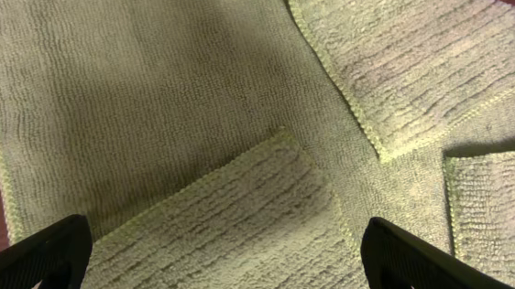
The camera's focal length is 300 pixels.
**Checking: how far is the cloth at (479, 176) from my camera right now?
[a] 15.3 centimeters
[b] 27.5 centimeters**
a

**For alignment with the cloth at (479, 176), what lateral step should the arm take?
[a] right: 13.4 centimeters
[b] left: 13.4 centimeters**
a

